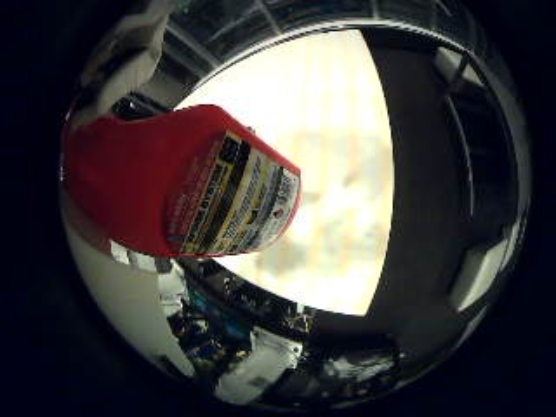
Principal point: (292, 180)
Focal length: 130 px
which one closer to camera, the surface at 297,238 or the surface at 287,145? Tell me briefly. Answer: The surface at 297,238 is the nearer one.
Along the viewing direction, how far away is the surface at 258,105? Tell me briefly. Answer: Estimated at 39.7 centimeters.
Tell me how much more distant the surface at 233,63 is than the surface at 348,245. Tell me briefly. Answer: Just about 130.8 centimeters.
Need the farther of the surface at 304,263 and the surface at 334,79 from the camera. Tell me briefly. Answer: The surface at 334,79 is farther.
